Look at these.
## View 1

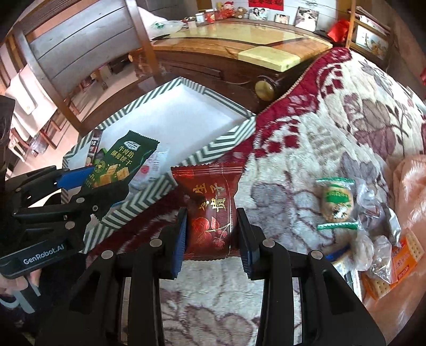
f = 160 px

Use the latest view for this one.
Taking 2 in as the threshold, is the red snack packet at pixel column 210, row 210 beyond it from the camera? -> Yes.
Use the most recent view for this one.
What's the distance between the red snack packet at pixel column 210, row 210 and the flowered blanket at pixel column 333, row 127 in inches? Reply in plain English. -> Around 11.8 in, point to point.
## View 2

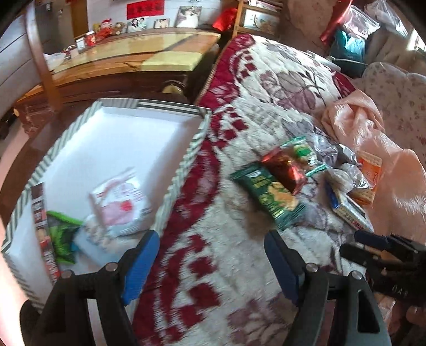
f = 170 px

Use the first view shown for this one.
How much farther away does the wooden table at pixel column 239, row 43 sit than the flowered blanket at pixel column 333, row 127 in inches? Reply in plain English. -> Depth difference is 10.1 in.
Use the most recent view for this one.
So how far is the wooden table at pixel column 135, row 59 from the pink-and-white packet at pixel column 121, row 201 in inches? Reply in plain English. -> Just about 22.0 in.
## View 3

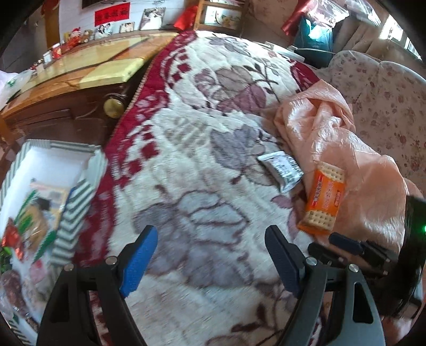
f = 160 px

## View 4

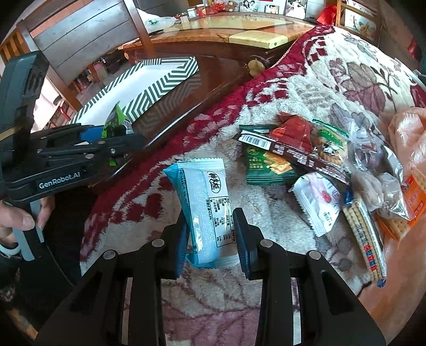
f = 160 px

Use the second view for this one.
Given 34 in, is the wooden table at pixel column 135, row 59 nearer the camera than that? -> Yes.
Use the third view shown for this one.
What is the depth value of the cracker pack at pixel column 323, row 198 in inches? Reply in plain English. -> Around 8.2 in.
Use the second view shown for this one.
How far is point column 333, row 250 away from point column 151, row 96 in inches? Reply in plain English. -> Around 16.8 in.
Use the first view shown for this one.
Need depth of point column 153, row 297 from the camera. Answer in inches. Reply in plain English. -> Depth: 1.8 in.
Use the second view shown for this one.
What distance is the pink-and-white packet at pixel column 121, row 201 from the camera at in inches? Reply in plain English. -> 6.3 in from the camera.
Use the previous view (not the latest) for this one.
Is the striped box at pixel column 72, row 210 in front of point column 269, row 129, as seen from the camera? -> Yes.
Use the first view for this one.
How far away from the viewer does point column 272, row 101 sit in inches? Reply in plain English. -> It's roughly 19.8 in from the lens.
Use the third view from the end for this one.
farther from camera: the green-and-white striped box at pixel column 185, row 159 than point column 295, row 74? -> No.
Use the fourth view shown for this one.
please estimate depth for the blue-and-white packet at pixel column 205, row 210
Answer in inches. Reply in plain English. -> Roughly 3.9 in from the viewpoint.
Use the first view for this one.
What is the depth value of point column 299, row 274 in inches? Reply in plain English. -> Roughly 2.5 in from the viewpoint.
